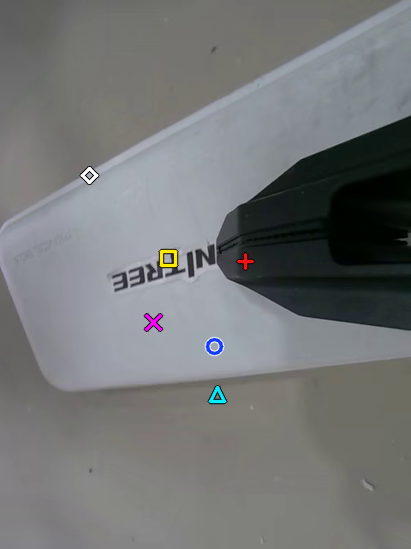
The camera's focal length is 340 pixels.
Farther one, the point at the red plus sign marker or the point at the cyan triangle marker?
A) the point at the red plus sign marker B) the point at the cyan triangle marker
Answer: B
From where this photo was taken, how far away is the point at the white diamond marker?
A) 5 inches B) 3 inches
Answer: A
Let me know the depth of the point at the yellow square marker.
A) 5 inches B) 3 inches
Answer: A
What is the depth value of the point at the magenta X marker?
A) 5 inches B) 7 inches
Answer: A
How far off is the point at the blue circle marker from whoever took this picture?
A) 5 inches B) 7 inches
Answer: A
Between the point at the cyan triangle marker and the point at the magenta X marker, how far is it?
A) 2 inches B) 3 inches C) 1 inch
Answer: A
